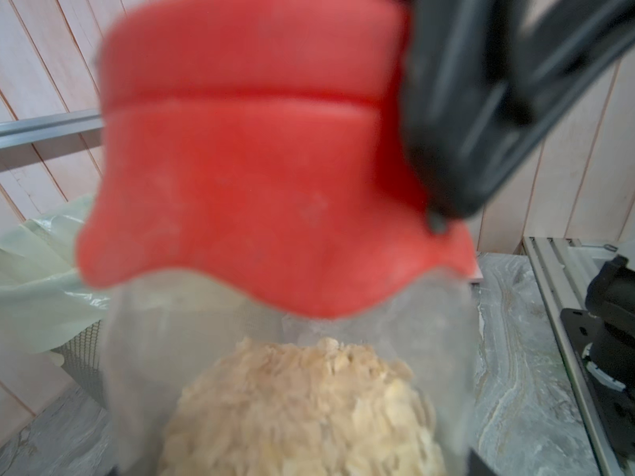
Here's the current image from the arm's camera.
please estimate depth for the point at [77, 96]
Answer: The point at [77, 96] lies at roughly 18.3 inches from the camera.
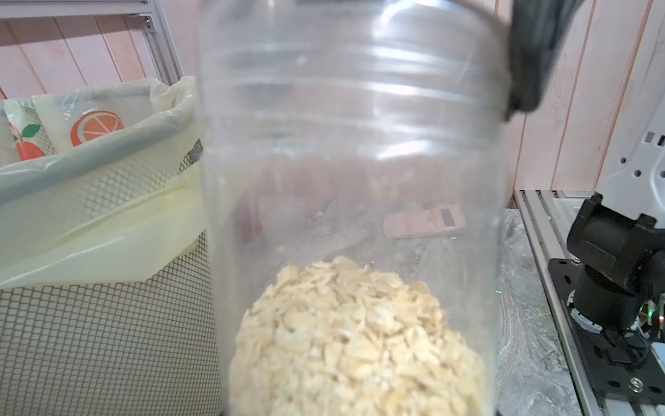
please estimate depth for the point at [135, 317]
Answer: The point at [135, 317] lies at roughly 7.9 inches from the camera.
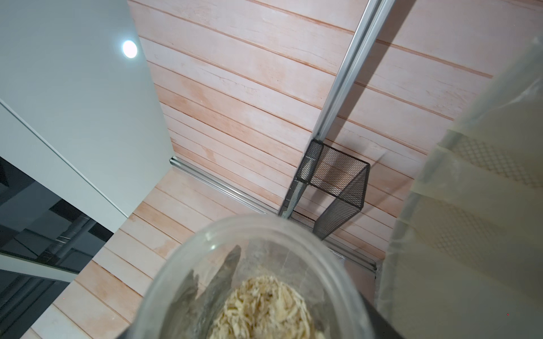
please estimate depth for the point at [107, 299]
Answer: The point at [107, 299] lies at roughly 24.1 inches from the camera.
